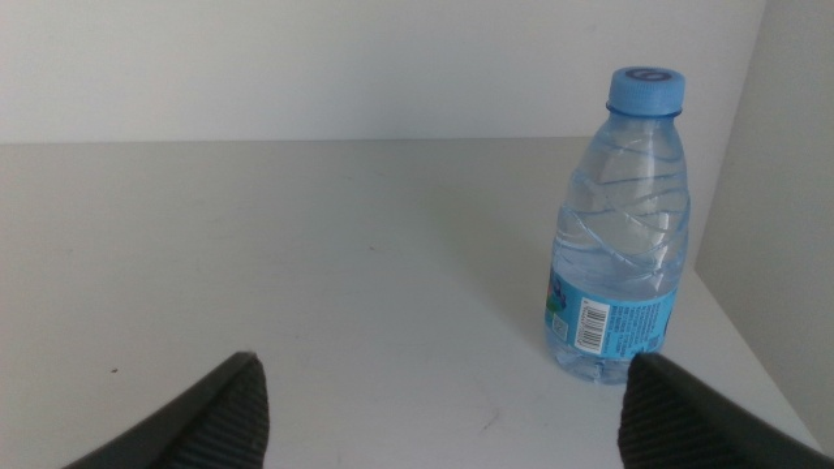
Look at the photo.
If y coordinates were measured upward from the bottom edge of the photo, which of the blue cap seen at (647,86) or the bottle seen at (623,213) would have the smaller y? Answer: The bottle.
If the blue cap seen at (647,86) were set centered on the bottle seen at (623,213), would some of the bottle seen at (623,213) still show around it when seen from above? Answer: Yes.
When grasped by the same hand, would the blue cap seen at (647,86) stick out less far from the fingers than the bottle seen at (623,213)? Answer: Yes.
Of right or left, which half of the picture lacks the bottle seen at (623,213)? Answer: Left.
